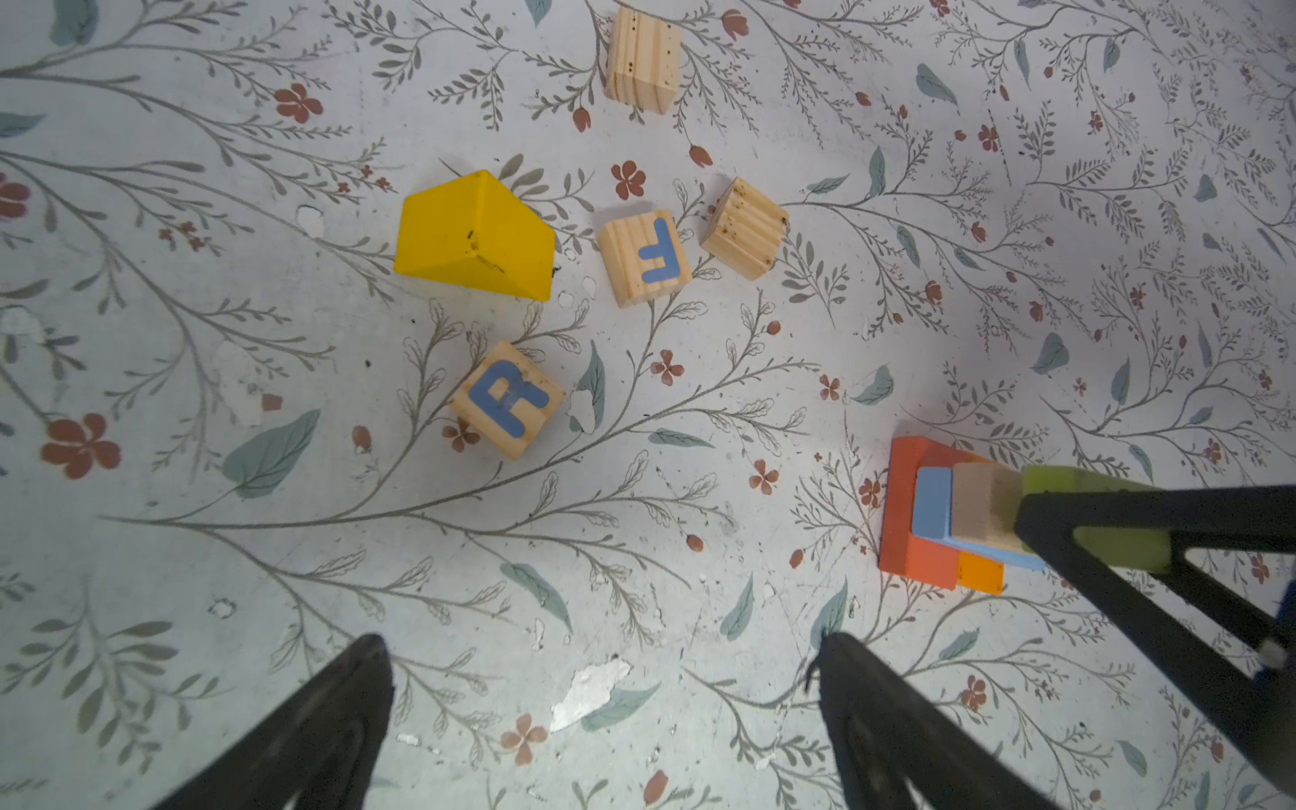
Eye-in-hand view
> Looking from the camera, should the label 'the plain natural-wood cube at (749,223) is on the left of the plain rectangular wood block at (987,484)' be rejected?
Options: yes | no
no
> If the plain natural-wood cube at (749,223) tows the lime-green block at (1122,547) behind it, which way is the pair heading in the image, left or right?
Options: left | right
left
